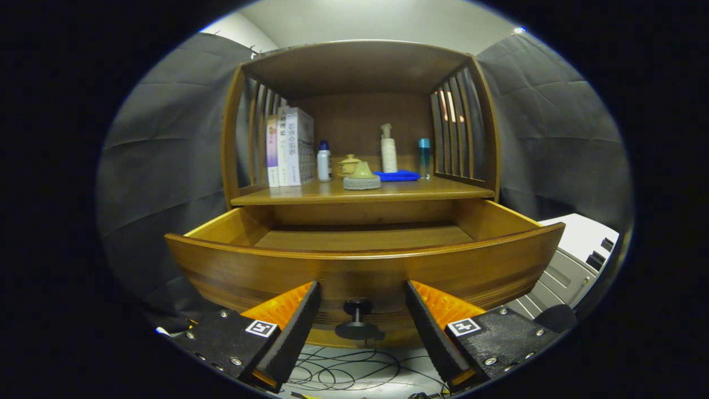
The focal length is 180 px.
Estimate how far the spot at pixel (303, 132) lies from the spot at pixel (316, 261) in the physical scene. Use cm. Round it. They're about 47 centimeters apart.
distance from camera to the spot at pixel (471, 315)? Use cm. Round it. Maybe 7 centimeters.
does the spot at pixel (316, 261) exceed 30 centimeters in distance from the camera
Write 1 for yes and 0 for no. 0
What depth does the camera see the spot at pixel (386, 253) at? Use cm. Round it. That's 13 centimeters.
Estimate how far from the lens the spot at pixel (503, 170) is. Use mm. It's roughly 811 millimeters from the lens.
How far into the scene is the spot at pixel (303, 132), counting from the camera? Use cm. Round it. 49 centimeters from the camera.
